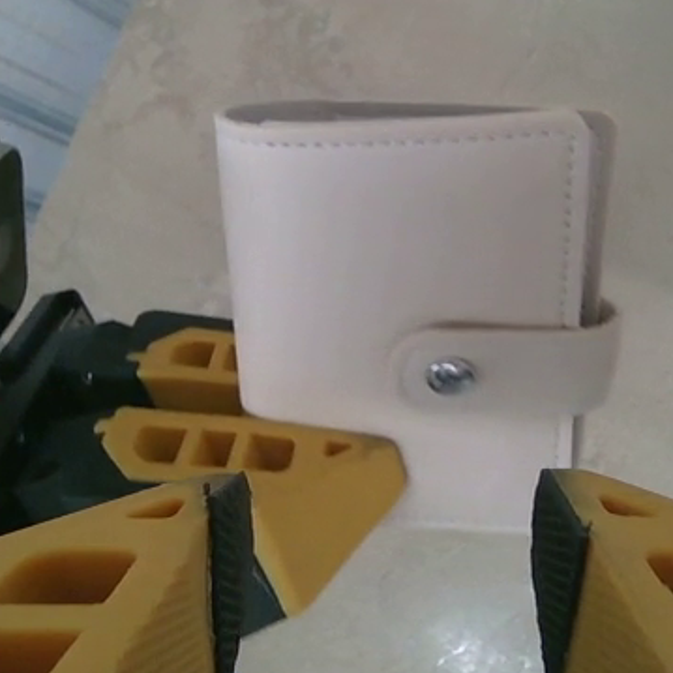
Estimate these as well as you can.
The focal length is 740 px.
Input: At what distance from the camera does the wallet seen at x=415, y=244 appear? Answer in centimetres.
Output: approximately 13.8 cm
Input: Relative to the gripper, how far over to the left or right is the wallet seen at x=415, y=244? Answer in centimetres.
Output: right by 0.4 cm
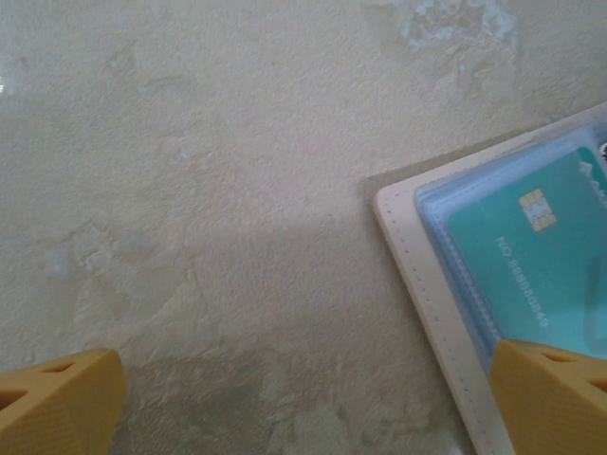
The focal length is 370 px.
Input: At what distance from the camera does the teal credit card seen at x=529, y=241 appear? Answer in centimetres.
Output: approximately 10.3 cm
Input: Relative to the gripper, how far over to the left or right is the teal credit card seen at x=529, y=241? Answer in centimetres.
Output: right by 6.4 cm
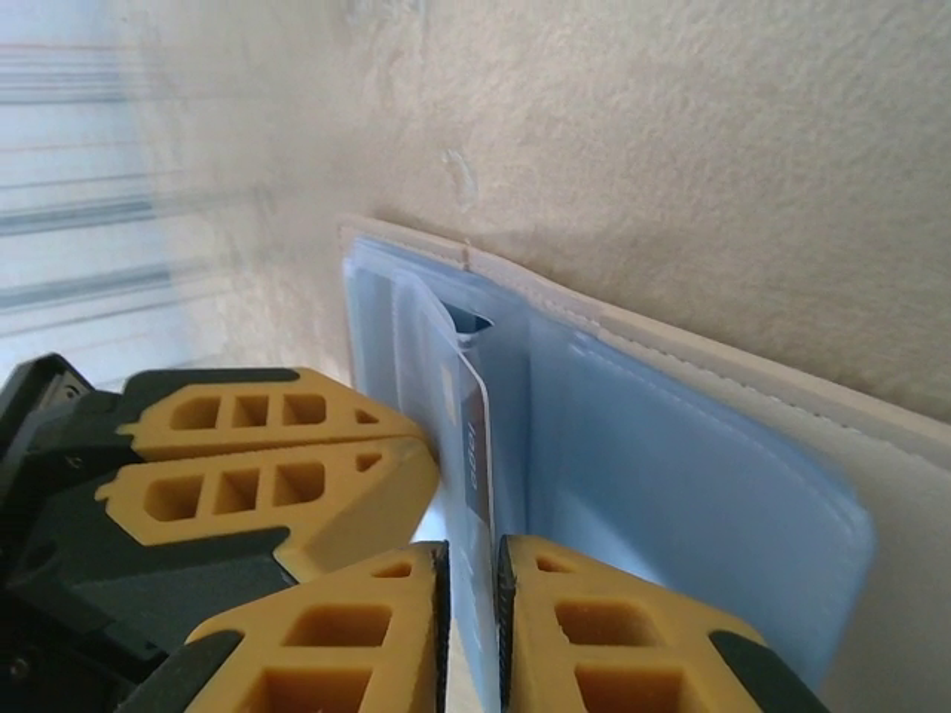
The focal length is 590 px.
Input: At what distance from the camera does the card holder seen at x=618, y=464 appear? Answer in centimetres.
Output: approximately 10.2 cm
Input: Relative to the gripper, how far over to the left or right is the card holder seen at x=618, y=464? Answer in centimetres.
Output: right by 2.5 cm
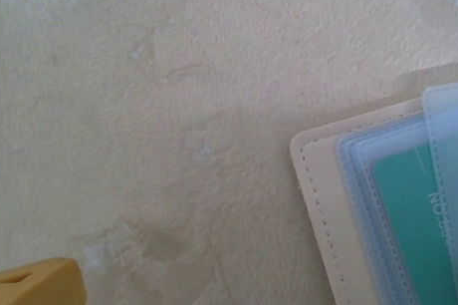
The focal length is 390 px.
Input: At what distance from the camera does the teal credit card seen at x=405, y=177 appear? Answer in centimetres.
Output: approximately 9.8 cm
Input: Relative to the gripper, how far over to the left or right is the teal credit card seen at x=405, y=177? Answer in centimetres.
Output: right by 3.4 cm
